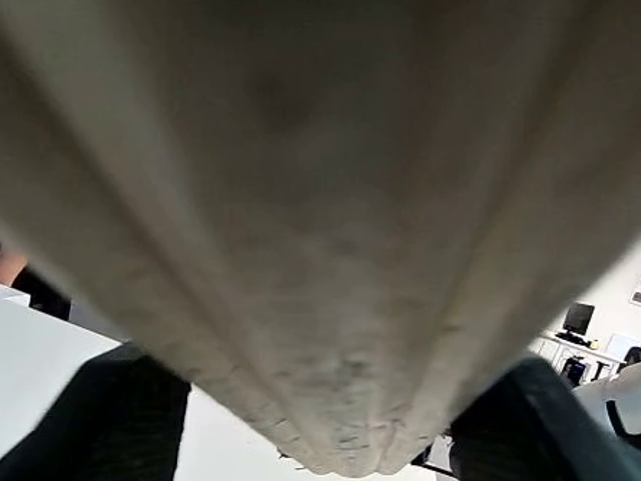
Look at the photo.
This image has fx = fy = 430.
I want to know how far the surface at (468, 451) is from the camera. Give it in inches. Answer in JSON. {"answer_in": 2.9}
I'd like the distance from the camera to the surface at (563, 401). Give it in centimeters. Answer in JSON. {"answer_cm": 6.2}
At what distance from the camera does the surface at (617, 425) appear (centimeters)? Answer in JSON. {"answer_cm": 31.8}
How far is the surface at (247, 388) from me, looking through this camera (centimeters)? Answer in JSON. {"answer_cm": 6.4}
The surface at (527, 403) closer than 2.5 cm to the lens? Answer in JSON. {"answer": false}
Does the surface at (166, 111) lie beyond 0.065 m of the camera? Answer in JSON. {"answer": false}
